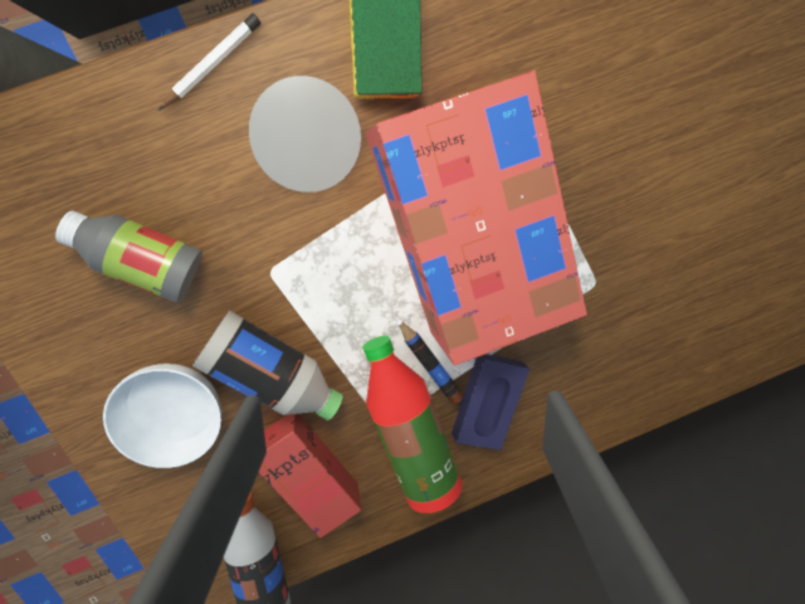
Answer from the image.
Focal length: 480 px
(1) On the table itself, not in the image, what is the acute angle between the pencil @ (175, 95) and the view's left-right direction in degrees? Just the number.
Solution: 40
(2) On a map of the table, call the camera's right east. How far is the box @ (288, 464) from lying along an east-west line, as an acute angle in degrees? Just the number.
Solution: 57
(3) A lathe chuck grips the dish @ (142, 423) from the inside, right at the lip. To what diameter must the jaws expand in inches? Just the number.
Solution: 4
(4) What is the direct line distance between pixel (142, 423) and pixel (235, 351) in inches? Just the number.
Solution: 6
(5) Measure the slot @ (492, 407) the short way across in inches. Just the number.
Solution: 1
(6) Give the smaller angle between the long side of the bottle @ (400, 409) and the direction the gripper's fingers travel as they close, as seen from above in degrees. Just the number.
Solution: 71
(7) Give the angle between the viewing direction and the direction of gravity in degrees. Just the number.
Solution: 18
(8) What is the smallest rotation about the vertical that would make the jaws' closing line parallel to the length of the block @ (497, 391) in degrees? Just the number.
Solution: 73
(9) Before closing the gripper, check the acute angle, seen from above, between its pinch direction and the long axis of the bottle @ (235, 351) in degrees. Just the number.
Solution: 37
